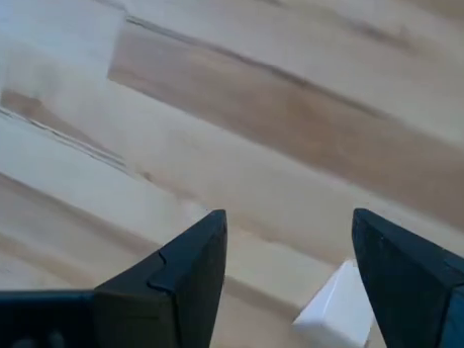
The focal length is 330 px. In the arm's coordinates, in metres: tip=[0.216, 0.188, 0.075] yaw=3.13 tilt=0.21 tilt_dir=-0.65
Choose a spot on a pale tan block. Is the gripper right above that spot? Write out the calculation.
Pale tan block: pixel (337, 308)
Spot straight below the gripper: (303, 166)
Offset right in the image ≈ 0.024 m
Offset up in the image ≈ -0.089 m
Image right, in the arm's axes = (cos(yaw), sin(yaw)) = (cos(3.13), sin(3.13)) = (-1.000, 0.012)
Image up, in the arm's axes = (-sin(yaw), cos(yaw)) = (-0.012, -1.000)
Move = offset right × image right + offset up × image up = 0.024 × (-1.000, 0.012) + (-0.089) × (-0.012, -1.000) = (-0.023, 0.089) m
Target = tip + move = (0.216, 0.188) + (-0.023, 0.089) = (0.193, 0.277) m
Length of the move = √((-0.023)² + 0.089²) = 0.092 m
Lined up (within 0.02 m)? 0.092 ≥ 0.02, so no
